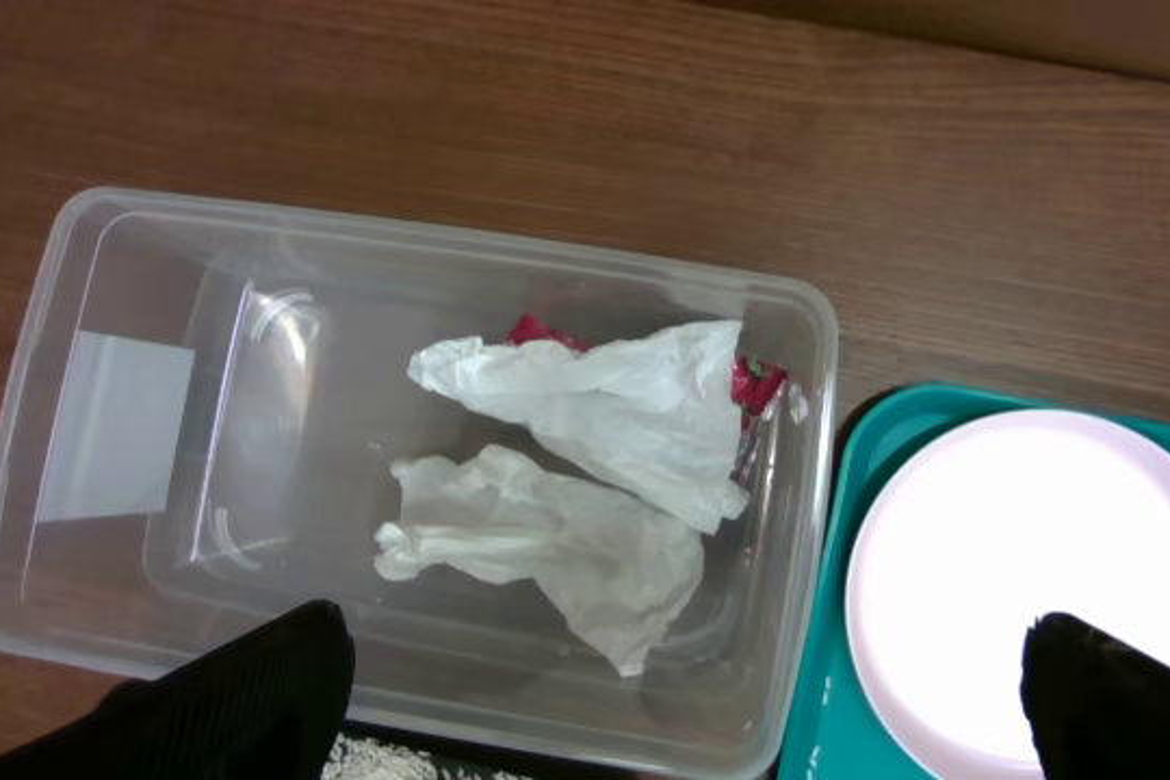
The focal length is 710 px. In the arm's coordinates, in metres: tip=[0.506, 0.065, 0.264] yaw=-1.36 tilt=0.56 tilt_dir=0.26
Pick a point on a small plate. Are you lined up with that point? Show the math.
Small plate: at (1043, 516)
Where the gripper would land: (702, 518)
Gap right in the picture ≈ 0.166 m
Gap up in the picture ≈ 0.001 m
Picture right, in the arm's axes = (cos(yaw), sin(yaw)) = (cos(-1.36), sin(-1.36)) = (0.209, -0.978)
Picture up, in the arm's axes = (-sin(yaw), cos(yaw)) = (0.978, 0.209)
Move = gap right × picture right + gap up × picture up = 0.166 × (0.209, -0.978) + 0.001 × (0.978, 0.209) = (0.036, -0.162) m
Target = tip + move = (0.506, 0.065) + (0.036, -0.162) = (0.542, -0.097) m
Length of the move = √(0.036² + (-0.162)²) = 0.166 m
Lined up (within 0.02 m)? 0.166 ≥ 0.02, so no
